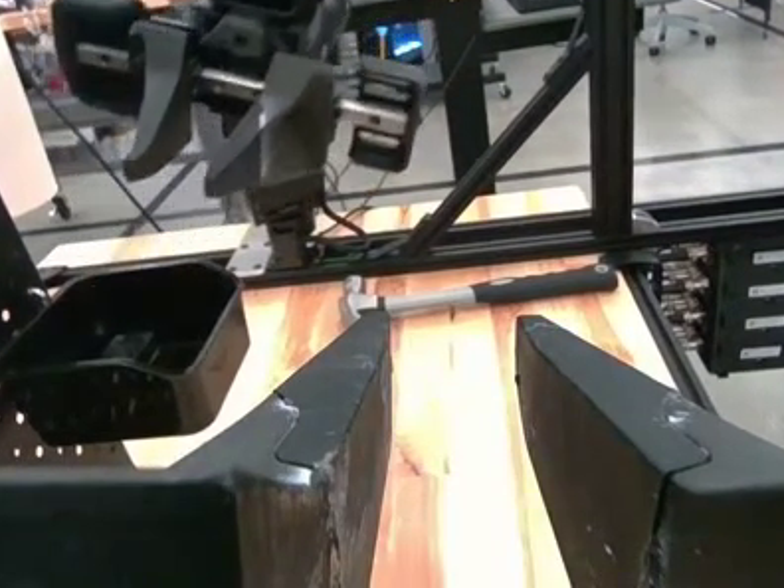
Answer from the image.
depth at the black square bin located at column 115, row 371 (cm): 31.2
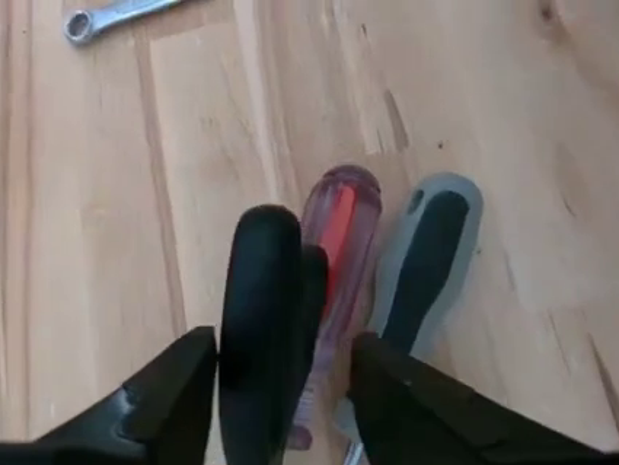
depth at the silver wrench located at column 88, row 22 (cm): 23.9
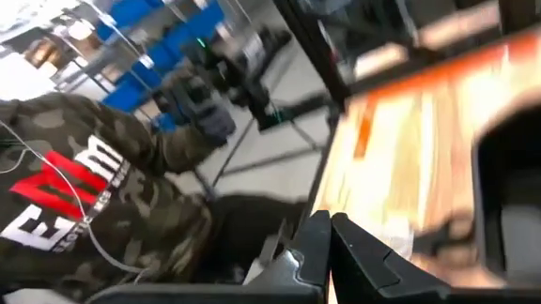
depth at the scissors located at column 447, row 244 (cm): 34.8
